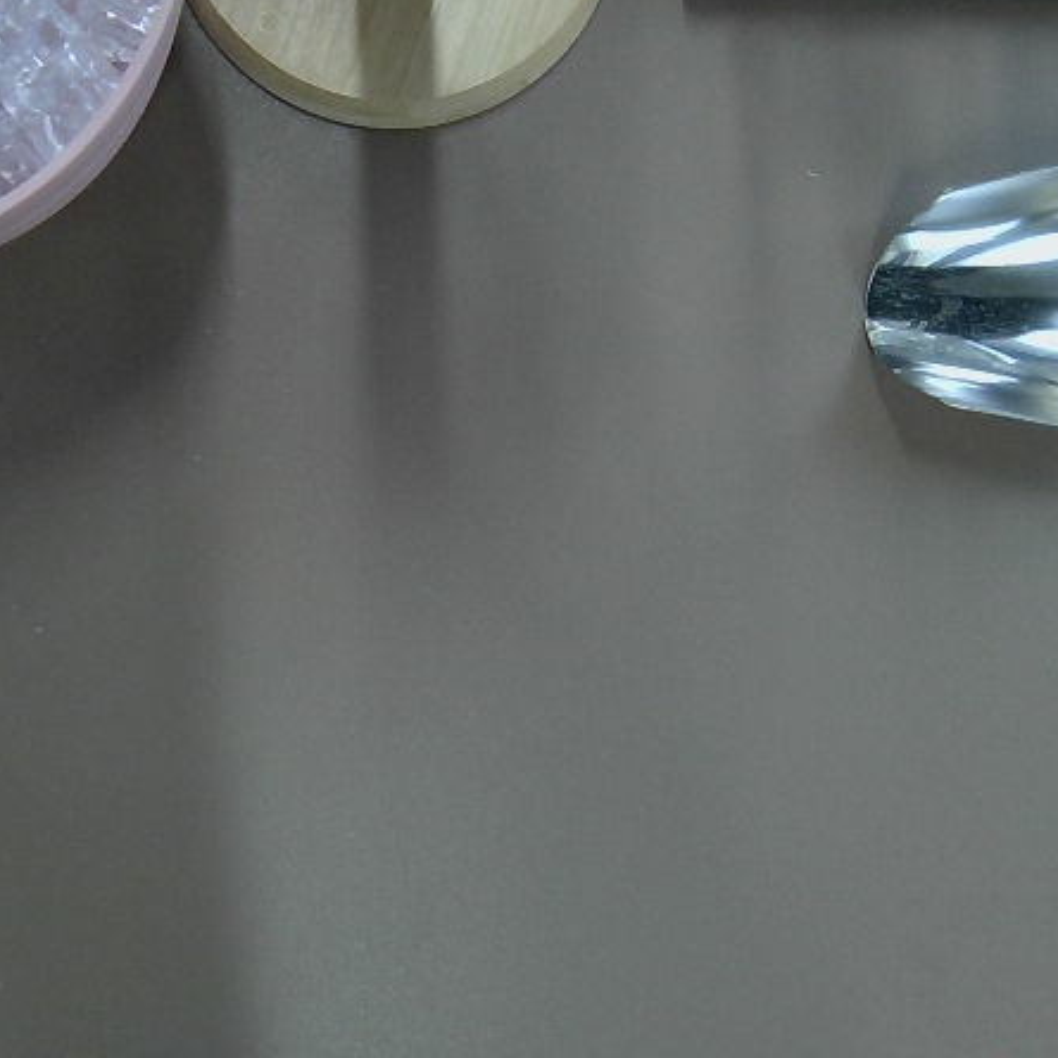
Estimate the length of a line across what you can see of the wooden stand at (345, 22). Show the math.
True size ≈ 12.8 cm
Endpoints: (203, 22), (586, 22)
Size in the image = 586 − 203 = 383 px
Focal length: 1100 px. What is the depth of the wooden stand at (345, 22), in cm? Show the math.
Distance from the camera = focal length × true size ÷ size in the image = 1100 × 12.8 ÷ 383 = 36.8 cm
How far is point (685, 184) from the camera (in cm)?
37.4
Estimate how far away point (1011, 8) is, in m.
0.380
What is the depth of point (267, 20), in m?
0.361
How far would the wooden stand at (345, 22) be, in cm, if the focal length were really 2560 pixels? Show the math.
Distance from the camera = focal length × true size ÷ size in the image = 2560 × 12.8 ÷ 383 = 85.6 cm
